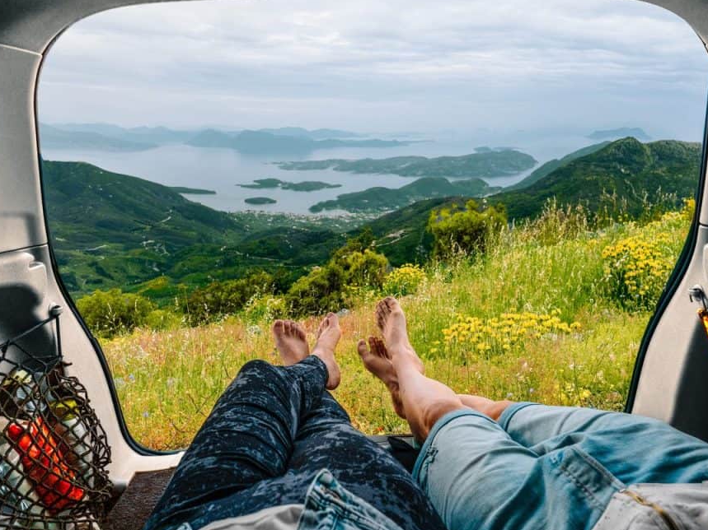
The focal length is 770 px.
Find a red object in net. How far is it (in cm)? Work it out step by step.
Pixel: (44, 463)
Opposite edges: (19, 422), (68, 506)
Size in the image = sqrt((68 - 19)^2 + (506 - 422)^2) = 97 px
Actual size: about 17.0 cm
Distance = focal length * actual size / size in the image = 770 * 17.0 / 97 = 134.9 cm
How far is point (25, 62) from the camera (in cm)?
151.3
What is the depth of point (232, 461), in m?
1.147
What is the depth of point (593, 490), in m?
1.116
